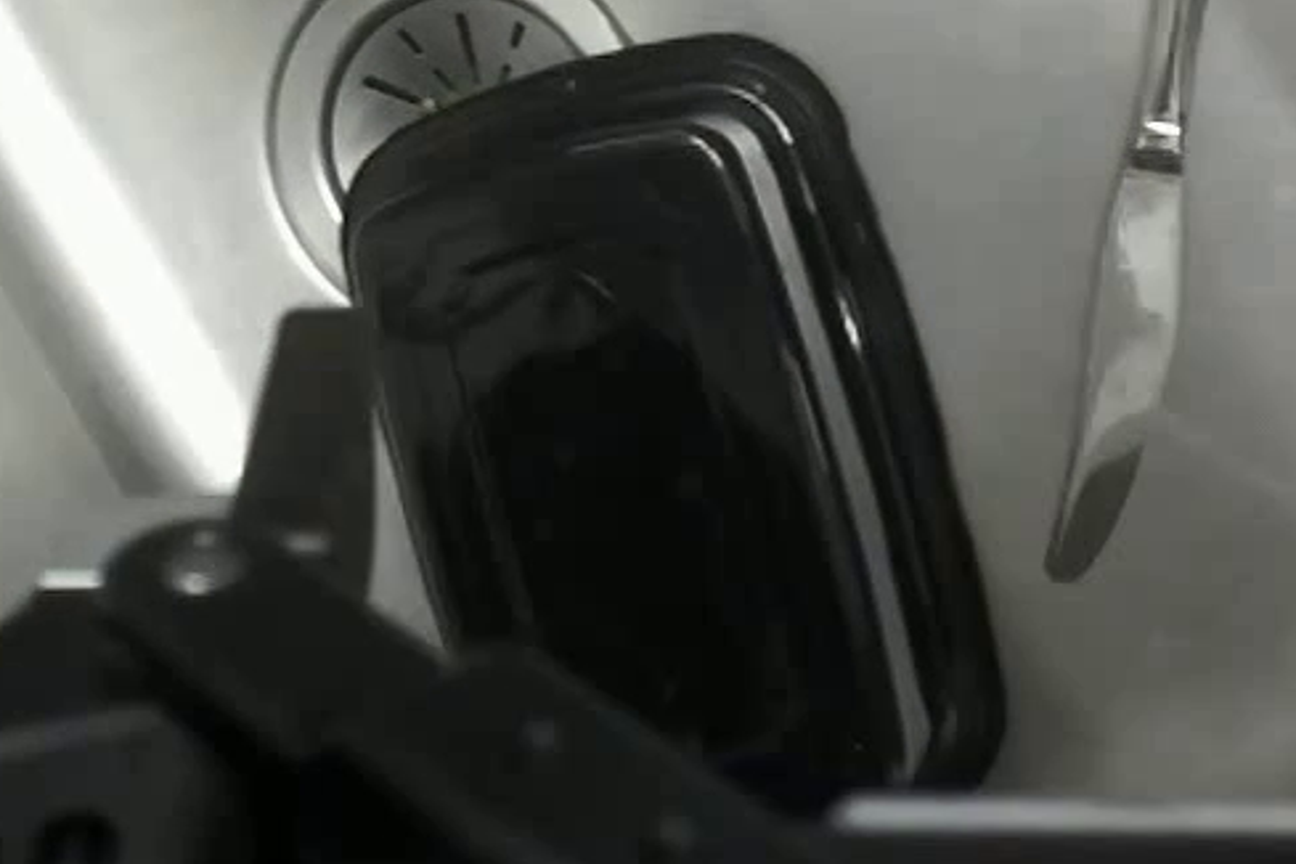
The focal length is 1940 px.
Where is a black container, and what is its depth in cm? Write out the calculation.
Pixel: (653, 380)
Endpoints: (408, 512), (928, 382)
Size in the image = √((928 - 408)² + (512 - 382)²) = 536 px
Physical size ≈ 14.4 cm
Distance from the camera = focal length × physical size / size in the image = 1940 × 14.4 / 536 = 52.1 cm
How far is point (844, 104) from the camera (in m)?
0.517
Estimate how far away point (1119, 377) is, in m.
0.502
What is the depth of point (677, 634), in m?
0.510
